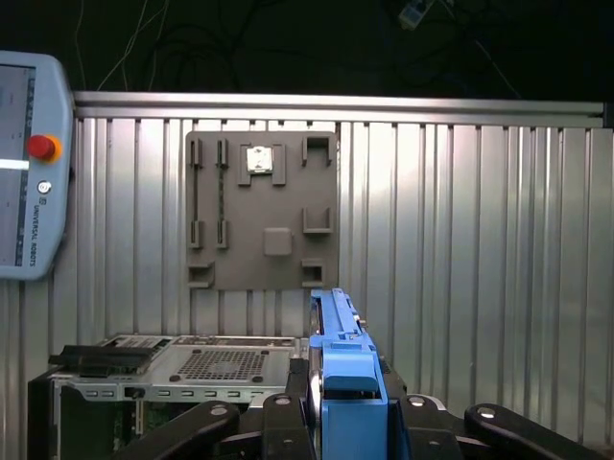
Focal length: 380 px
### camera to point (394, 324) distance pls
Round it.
Approximately 0.54 meters.

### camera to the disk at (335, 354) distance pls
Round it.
Approximately 0.13 meters.

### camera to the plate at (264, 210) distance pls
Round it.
Approximately 0.52 meters.

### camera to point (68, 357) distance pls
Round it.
Approximately 0.37 meters.

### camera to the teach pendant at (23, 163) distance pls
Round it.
Approximately 0.49 meters.

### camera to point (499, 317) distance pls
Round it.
Approximately 0.54 meters.

